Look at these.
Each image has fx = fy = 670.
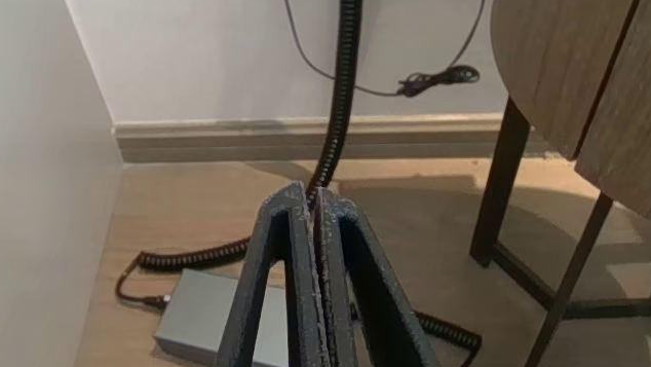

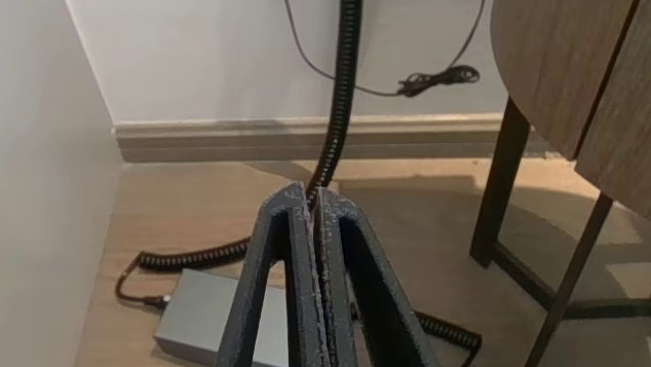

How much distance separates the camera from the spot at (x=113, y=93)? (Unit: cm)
94.1 cm
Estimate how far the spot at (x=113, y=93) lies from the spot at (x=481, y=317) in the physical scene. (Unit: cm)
59.8 cm
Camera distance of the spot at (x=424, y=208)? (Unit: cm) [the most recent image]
106.2 cm
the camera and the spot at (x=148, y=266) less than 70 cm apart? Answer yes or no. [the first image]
No
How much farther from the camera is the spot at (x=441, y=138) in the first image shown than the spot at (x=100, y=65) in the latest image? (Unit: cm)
17.4 cm
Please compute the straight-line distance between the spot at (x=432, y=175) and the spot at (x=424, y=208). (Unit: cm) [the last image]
7.1 cm
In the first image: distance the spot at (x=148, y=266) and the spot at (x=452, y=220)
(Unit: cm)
46.3 cm
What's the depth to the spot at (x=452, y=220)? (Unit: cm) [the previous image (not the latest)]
104.4 cm
